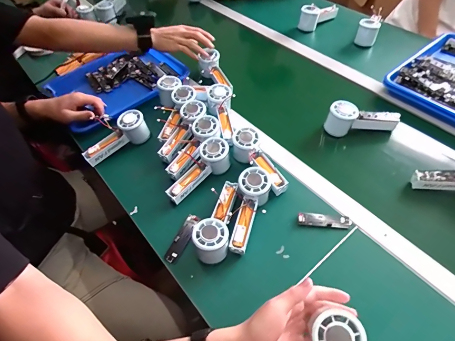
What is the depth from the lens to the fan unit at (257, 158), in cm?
58.7
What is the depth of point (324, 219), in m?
0.531
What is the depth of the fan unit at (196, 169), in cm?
59.9
